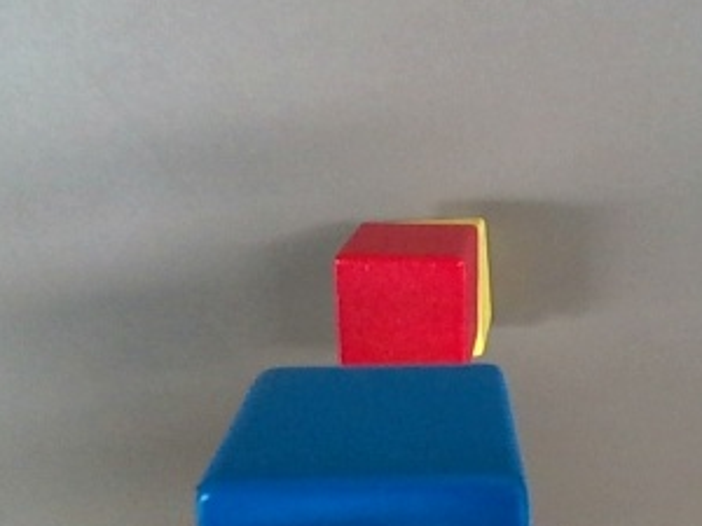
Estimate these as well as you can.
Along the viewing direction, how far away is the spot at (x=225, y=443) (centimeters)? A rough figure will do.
15
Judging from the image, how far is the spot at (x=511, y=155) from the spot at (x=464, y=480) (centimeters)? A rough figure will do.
29
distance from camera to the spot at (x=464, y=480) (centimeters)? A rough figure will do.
13
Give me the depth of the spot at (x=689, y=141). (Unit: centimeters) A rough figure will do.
38
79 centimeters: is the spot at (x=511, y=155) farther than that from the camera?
No
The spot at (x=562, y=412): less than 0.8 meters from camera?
Yes
